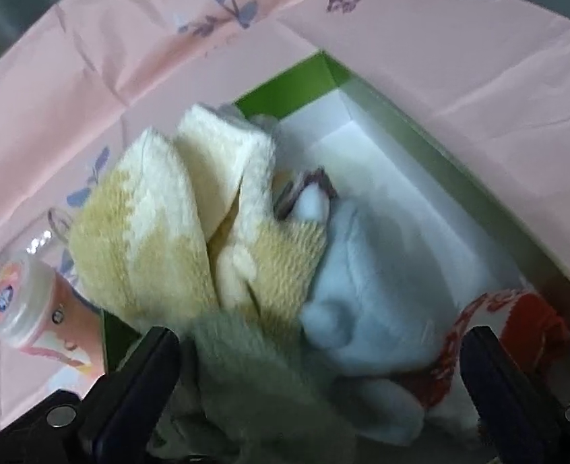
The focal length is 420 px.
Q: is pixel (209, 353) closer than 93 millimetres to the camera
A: No.
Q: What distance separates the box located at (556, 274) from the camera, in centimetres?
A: 12.7 centimetres.
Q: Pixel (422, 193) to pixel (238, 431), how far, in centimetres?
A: 18.8 centimetres.
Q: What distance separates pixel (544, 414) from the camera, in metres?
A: 0.067 metres.
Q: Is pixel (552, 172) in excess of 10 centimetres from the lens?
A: Yes.
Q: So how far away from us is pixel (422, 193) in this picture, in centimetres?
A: 25.2 centimetres.
